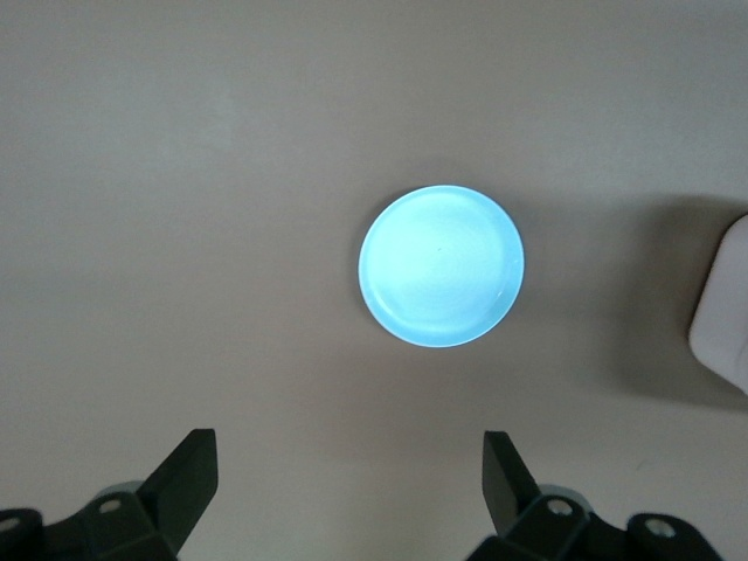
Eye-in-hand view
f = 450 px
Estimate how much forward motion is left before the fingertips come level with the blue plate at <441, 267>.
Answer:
Approximately 14.3 in
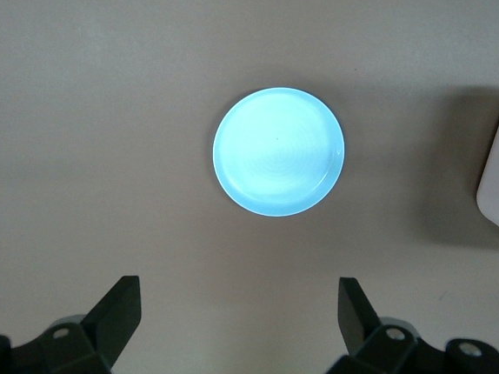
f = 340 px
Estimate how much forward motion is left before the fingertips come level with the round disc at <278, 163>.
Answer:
Approximately 13.1 in
